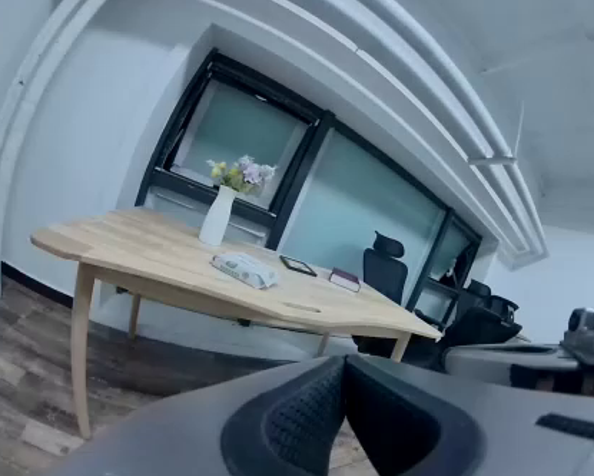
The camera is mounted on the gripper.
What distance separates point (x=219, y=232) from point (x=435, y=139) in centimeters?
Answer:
171 cm
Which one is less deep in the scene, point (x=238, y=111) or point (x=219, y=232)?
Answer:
Point (x=219, y=232)
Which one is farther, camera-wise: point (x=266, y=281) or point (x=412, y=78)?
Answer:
Point (x=412, y=78)
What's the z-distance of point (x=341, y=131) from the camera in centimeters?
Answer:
159 cm
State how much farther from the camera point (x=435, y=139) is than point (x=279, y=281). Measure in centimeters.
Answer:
69 cm
